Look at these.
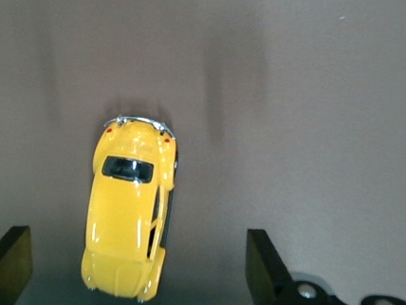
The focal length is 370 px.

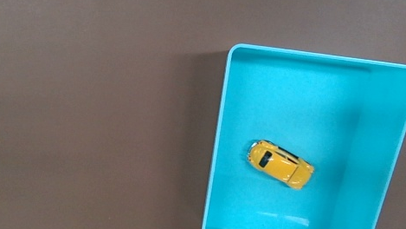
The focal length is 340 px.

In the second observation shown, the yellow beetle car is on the right.
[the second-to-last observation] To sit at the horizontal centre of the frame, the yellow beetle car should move right.
